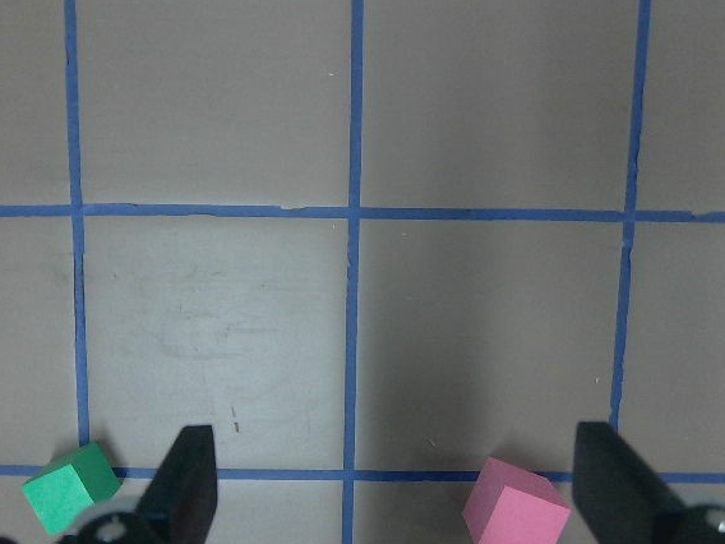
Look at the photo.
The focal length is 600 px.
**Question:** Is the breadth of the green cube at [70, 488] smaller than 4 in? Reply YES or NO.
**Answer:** YES.

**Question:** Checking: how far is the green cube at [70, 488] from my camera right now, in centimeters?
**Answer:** 48.4 cm.

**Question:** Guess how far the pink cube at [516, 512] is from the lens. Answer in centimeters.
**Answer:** 48.0 cm.

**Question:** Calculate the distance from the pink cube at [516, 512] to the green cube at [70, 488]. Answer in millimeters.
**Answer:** 361 mm.

